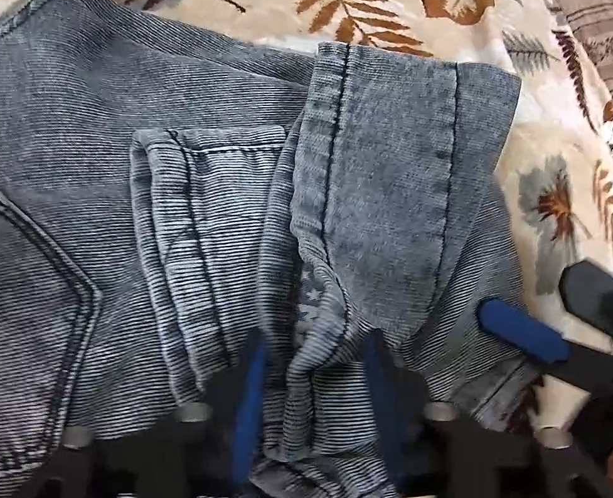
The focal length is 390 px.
Question: From this vantage point, how far off is the spot at pixel 356,375 in m?
Answer: 0.119

Question: From this vantage point, how far off is the spot at pixel 206,487 in m?
Answer: 0.065

Question: From this vantage point, how far off is the spot at pixel 92,109 in m?
Answer: 0.127

Question: From this vantage point, how far off is the spot at pixel 26,24 in m?
Answer: 0.108

Question: From this vantage point, how far off is the spot at pixel 250,185 in m?
Answer: 0.141

Question: From this vantage point, how far off is the spot at pixel 302,131 in m?
Answer: 0.146

